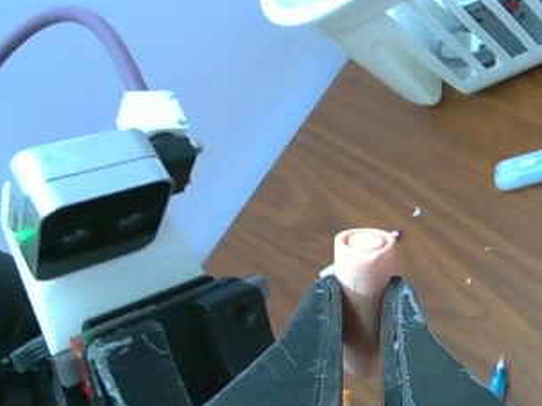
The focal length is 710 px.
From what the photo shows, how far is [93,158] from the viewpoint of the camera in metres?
0.219

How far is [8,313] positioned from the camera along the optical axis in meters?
0.291

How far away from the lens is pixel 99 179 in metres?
0.214

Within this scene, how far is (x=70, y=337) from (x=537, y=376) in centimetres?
28.7

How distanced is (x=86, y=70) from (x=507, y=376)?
0.459 meters

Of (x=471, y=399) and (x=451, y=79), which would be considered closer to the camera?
(x=471, y=399)

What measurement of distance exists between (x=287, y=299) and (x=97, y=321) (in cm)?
38.8

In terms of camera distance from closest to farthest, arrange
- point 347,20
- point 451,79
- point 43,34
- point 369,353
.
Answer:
point 369,353
point 347,20
point 451,79
point 43,34

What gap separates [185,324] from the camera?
0.792 feet

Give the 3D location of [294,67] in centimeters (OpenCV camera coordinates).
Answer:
(2.6, -14.3, 74.9)

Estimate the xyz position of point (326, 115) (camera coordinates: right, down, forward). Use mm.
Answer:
(57, -88, 711)

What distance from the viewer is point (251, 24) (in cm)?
71.3

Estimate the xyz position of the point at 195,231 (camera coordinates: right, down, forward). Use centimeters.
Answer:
(-7.8, 3.1, 77.2)

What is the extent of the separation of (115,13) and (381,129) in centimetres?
26.3

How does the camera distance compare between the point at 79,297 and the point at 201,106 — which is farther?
the point at 201,106

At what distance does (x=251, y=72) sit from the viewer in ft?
2.398

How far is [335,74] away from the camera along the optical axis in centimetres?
77.0

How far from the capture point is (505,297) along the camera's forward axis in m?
0.449

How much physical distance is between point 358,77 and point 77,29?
26.3cm

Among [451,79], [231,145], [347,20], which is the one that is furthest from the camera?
[231,145]

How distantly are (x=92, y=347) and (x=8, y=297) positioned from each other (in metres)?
0.085

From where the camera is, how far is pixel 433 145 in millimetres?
571

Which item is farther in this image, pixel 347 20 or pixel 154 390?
pixel 347 20
